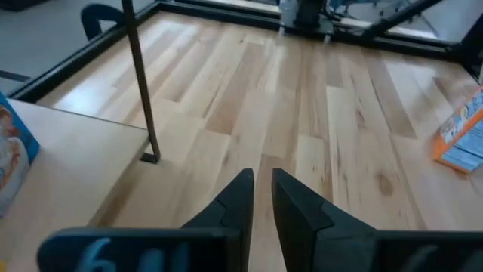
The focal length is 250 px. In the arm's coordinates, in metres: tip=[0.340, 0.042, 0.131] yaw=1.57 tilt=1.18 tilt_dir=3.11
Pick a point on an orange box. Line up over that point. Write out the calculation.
Orange box: pixel (456, 151)
Going straight down, the gripper lands: below the image
Offset right in the image ≈ 0.272 m
Offset up in the image ≈ 0.151 m
Image right, in the arm's axes = (cos(yaw), sin(yaw)) = (cos(1.57), sin(1.57)) = (0.001, 1.000)
Image up, in the arm's axes = (-sin(yaw), cos(yaw)) = (-1.000, 0.001)
Move = offset right × image right + offset up × image up = 0.272 × (0.001, 1.000) + 0.151 × (-1.000, 0.001) = (-0.151, 0.272) m
Goal = tip + move = (0.340, 0.042) + (-0.151, 0.272) = (0.189, 0.314) m
Distance to move = √((-0.151)² + 0.272²) = 0.311 m
Lined up before the move (within 0.02 m)? 0.311 ≥ 0.02, so no
